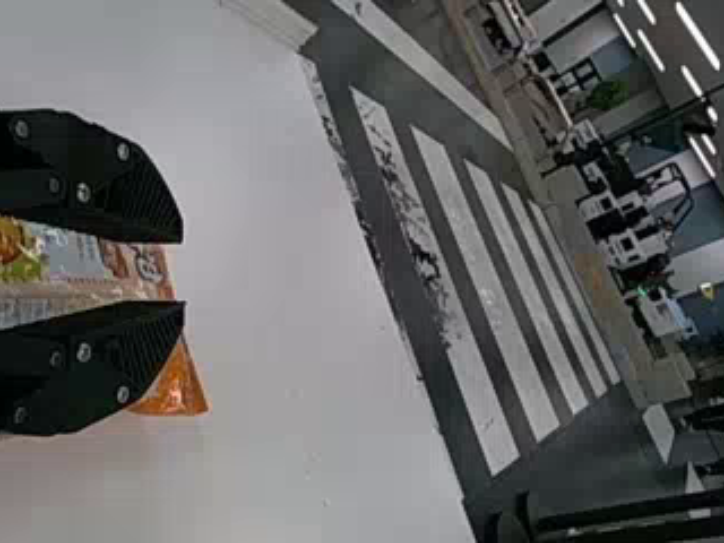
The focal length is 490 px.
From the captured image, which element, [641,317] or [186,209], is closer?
[186,209]

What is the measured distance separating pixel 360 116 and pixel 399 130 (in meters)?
0.501

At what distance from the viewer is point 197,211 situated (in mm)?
426

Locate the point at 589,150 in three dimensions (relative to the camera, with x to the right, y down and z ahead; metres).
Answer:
(3.729, -1.997, 8.237)

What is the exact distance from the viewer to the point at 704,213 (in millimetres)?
12485

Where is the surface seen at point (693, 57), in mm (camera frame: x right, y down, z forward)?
(5338, -3459, 8125)

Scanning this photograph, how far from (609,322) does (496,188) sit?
2.866m

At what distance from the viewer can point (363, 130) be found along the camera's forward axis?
2.809 meters

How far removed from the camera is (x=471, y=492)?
2.084 m

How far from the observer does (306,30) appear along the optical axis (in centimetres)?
71.1

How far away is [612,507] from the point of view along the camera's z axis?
7.397 feet

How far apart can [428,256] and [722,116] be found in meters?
8.228

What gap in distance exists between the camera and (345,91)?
2.824 m

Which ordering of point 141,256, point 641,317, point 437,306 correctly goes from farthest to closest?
1. point 641,317
2. point 437,306
3. point 141,256

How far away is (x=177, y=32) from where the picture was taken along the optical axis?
1.686 ft

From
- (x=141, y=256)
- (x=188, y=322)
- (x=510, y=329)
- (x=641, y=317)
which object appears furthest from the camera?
(x=641, y=317)

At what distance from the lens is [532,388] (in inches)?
126.72

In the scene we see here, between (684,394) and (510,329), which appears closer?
(510,329)

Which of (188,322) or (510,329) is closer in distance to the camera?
(188,322)

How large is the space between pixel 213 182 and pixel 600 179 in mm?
9094

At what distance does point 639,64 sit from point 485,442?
1349.7 centimetres

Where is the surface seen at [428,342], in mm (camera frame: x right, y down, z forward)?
(311, 337, 2341)

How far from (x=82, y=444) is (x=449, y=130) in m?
4.356
